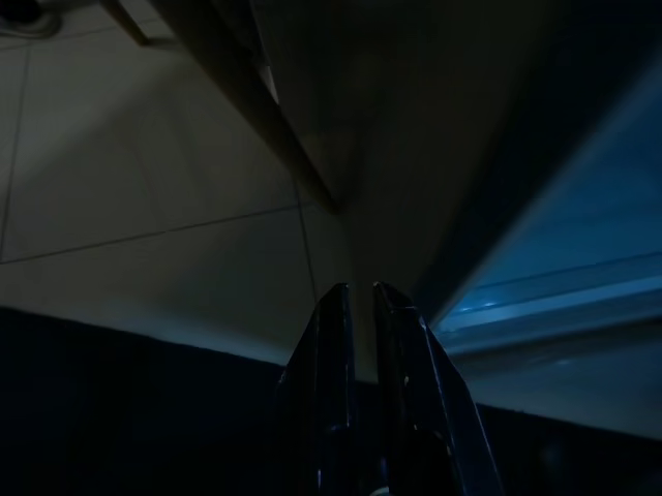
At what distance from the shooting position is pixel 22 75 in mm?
934

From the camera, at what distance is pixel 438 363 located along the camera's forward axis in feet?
0.253

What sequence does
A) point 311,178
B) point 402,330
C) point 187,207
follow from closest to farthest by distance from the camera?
point 402,330 → point 311,178 → point 187,207

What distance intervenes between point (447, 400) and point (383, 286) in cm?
3.4

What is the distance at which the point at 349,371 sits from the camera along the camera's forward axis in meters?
0.077

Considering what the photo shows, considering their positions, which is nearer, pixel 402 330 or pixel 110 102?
pixel 402 330

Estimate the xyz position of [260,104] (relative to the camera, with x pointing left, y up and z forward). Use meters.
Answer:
(0.078, 0.156, 0.448)

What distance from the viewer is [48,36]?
976mm

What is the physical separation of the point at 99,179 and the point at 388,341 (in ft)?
2.995

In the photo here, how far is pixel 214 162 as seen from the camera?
2.771ft

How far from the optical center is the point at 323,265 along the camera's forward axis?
2.469 ft

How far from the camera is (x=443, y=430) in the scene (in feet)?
0.212

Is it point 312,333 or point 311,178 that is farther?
point 311,178

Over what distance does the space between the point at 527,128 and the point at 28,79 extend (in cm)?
114.6

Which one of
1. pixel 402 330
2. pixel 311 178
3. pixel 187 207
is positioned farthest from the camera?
pixel 187 207

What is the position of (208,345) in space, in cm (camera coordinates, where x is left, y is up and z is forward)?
(21.0, -16.2, 70.3)

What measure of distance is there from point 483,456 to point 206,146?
878mm

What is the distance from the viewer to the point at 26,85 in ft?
3.032

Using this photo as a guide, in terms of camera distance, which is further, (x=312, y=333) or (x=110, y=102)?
(x=110, y=102)

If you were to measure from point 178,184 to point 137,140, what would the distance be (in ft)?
0.470

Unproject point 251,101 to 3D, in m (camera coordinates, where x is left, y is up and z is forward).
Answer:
(0.086, 0.156, 0.440)

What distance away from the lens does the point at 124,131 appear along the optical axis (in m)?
0.871
